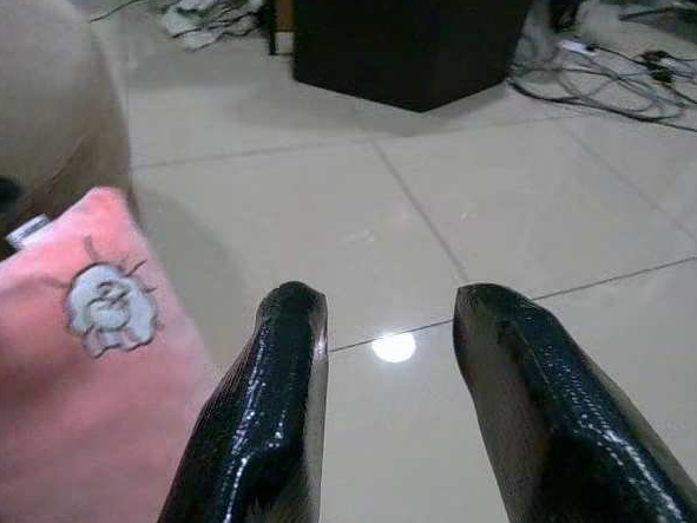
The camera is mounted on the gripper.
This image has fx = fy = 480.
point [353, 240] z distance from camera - 90 cm
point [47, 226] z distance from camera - 37 cm
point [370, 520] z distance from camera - 57 cm
